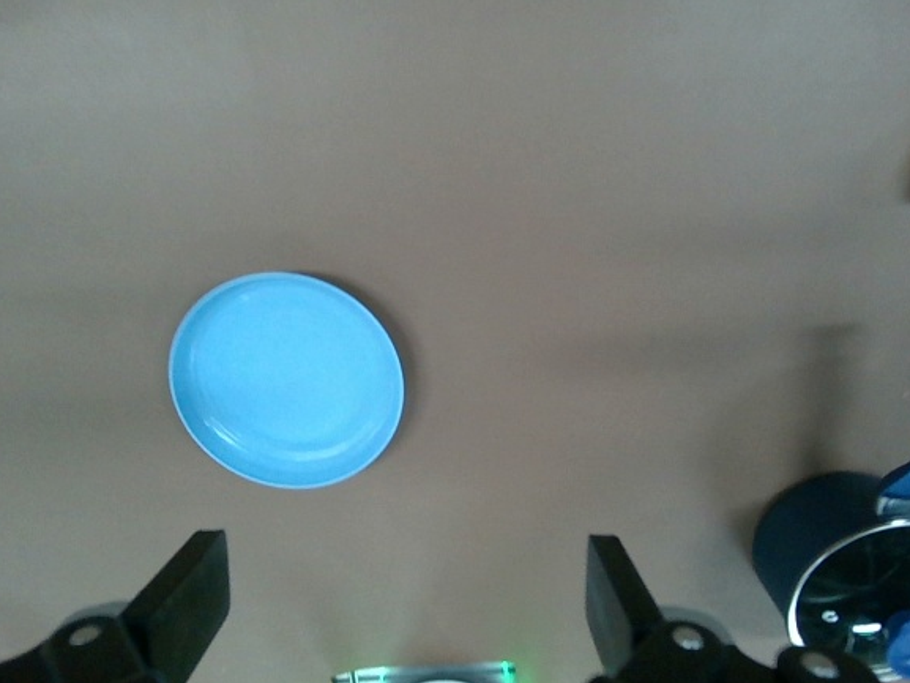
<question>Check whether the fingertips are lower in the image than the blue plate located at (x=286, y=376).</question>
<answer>yes</answer>
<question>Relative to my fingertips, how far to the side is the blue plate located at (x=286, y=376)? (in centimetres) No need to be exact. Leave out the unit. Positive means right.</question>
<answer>-13</answer>
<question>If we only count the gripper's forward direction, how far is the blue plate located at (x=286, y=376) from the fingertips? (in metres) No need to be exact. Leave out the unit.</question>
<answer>0.37</answer>
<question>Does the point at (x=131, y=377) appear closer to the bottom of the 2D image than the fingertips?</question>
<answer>no</answer>
